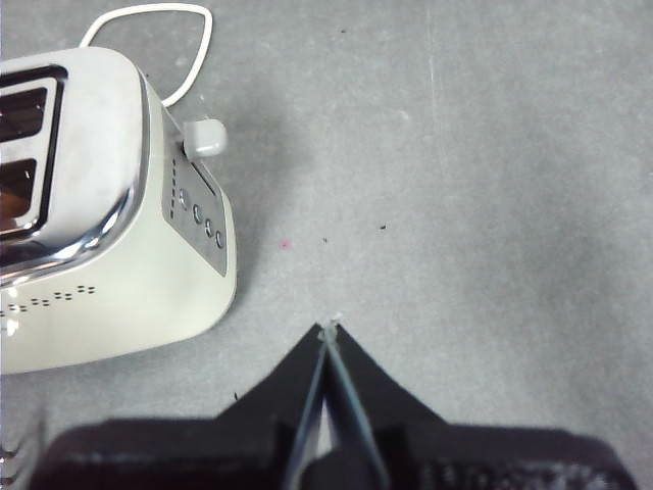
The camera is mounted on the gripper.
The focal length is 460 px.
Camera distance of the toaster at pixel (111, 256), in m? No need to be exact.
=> Maybe 0.24 metres.
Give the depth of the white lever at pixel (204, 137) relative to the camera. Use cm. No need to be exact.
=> 30 centimetres, roughly.
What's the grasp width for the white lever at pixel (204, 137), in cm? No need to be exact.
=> About 3 centimetres.
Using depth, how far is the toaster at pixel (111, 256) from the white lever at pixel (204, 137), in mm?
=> Estimated: 104 millimetres.
